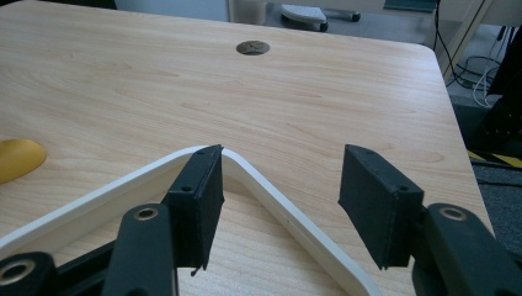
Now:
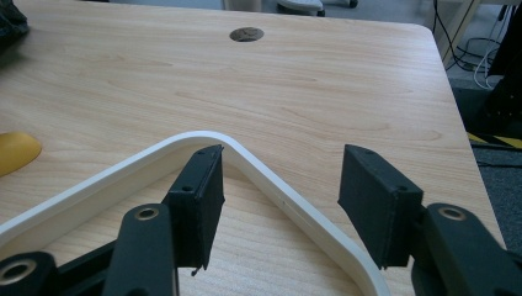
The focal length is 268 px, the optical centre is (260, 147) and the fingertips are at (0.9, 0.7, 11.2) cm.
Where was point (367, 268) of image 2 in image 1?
[368, 288]
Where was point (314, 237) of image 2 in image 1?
[317, 257]
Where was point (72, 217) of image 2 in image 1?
[77, 228]
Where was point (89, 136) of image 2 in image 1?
[94, 144]
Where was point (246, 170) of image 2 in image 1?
[250, 185]
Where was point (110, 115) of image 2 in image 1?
[116, 124]
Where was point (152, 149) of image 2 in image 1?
[159, 162]
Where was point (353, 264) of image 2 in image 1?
[356, 286]
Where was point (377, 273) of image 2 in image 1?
[376, 291]
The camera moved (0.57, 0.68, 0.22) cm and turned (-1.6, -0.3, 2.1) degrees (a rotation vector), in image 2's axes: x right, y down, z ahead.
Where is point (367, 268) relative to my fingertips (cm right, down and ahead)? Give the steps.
In image 1: (368, 288)
Lens distortion: small
With the camera's turn undone = (368, 288) rotated by (1.6, 0.3, -2.1) degrees = (373, 275)
Disparity in y = 275 - 268 = 7 px, too small to triangulate
Depth by eye ≈ 13.1 cm
Right of the camera = (x - centre x) · depth / focal length = (367 - 260) · 13.1 / 268 = 5.2 cm
Down from the camera = (y - centre y) · depth / focal length = (268 - 147) · 13.1 / 268 = 5.9 cm
Offset = (right, down, depth) - fingertips = (5.2, 5.9, 13.1) - (0.9, 0.7, 11.2) = (4.3, 5.2, 1.9) cm
Would the fingertips close on that exact spot? no
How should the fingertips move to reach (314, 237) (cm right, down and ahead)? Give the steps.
In image 1: (317, 257)
Lens distortion: small
With the camera's turn undone = (317, 257) rotated by (1.6, 0.3, -2.1) degrees = (322, 246)
Disparity in y = 246 - 237 = 9 px, too small to triangulate
Depth by eye ≈ 16.3 cm
Right of the camera = (x - centre x) · depth / focal length = (314 - 260) · 16.3 / 268 = 3.3 cm
Down from the camera = (y - centre y) · depth / focal length = (237 - 147) · 16.3 / 268 = 5.5 cm
Offset = (right, down, depth) - fingertips = (3.3, 5.5, 16.3) - (0.9, 0.7, 11.2) = (2.4, 4.8, 5.1) cm
Would the fingertips close on that exact spot? no
